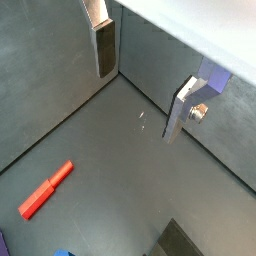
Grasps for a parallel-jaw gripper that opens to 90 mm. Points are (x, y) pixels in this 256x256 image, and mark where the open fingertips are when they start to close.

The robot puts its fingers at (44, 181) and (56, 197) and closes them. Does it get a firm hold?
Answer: Yes

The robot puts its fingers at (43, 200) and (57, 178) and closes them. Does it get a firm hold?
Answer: No

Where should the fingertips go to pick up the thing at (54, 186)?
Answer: [[40, 179], [59, 202]]

